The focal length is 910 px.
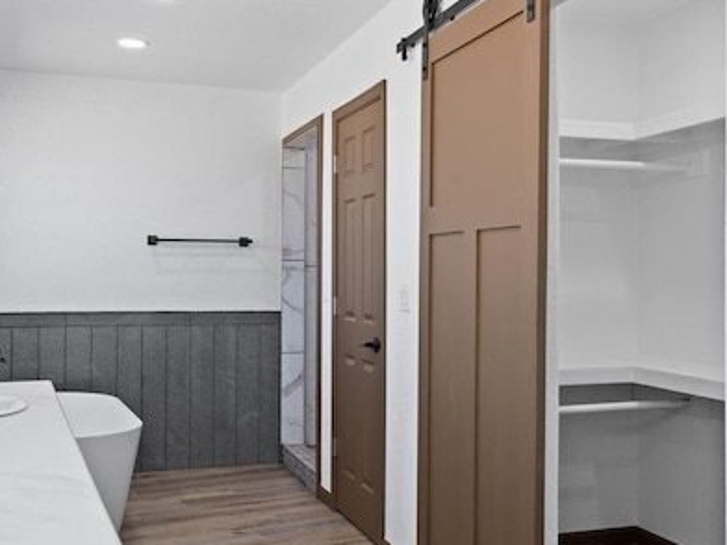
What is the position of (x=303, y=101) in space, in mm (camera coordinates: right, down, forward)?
(-352, -1004, 5338)

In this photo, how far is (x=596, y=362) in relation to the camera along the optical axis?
4038mm

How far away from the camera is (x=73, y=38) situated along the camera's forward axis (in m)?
4.52

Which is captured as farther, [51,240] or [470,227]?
[51,240]

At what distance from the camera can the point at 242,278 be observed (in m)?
5.75

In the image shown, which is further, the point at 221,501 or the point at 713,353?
the point at 221,501

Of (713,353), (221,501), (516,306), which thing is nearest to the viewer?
(516,306)

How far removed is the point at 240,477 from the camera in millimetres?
5454

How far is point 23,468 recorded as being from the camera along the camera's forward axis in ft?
6.30

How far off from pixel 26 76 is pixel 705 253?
3.86 metres

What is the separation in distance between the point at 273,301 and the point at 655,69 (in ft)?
9.21

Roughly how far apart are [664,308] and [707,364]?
1.16ft

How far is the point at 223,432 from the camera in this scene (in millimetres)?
5699

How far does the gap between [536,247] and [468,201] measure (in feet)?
1.56

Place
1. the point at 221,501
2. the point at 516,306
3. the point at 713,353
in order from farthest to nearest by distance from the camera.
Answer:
the point at 221,501 → the point at 713,353 → the point at 516,306

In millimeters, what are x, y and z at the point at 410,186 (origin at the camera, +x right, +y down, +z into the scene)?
(187, -341, 3601)

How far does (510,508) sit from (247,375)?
10.6 ft

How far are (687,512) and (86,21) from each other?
344 centimetres

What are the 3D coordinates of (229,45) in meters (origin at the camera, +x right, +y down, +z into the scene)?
(-0.68, -1.15, 4.62)

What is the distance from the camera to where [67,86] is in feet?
17.7

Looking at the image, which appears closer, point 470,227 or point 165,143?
point 470,227

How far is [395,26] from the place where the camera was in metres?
3.80

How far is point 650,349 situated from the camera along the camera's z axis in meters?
4.02
